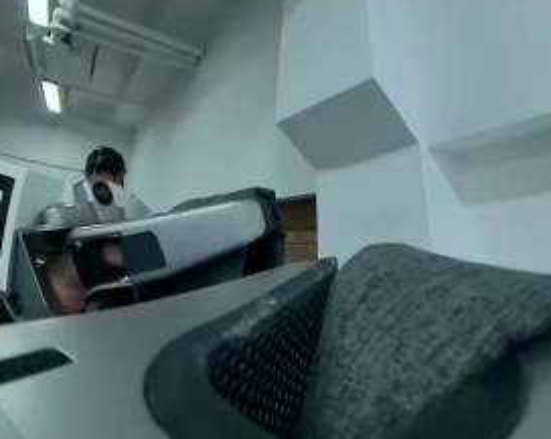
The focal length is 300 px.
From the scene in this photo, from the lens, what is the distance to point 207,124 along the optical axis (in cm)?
222.9

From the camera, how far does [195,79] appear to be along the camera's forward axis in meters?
2.669

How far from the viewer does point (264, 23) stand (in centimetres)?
161.5

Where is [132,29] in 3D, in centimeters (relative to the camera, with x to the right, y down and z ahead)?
(-136.6, -157.4, 232.0)

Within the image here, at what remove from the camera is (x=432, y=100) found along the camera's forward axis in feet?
2.202

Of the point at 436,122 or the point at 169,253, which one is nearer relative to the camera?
the point at 169,253

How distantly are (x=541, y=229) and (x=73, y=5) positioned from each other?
10.220ft

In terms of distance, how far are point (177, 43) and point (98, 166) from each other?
183.2 cm

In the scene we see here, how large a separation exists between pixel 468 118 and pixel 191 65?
2.823 metres

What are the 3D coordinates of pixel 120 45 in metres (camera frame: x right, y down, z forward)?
(-1.599, -1.558, 2.577)

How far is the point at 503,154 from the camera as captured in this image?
64.4cm

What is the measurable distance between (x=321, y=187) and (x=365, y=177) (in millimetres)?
203

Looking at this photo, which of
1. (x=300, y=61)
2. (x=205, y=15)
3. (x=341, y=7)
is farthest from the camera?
(x=205, y=15)

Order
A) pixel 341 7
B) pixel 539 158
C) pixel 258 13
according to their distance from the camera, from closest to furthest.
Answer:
pixel 539 158, pixel 341 7, pixel 258 13

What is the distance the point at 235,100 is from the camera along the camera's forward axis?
182.7 centimetres

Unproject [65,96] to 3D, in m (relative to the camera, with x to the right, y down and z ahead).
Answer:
(-3.453, -1.689, 4.328)

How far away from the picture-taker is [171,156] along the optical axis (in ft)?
9.879

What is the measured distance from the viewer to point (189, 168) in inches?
97.27

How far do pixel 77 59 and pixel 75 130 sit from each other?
2481 mm

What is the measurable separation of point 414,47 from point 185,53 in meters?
2.555

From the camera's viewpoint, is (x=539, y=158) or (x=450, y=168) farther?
(x=450, y=168)

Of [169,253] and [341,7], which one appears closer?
[169,253]

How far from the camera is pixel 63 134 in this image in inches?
205.44
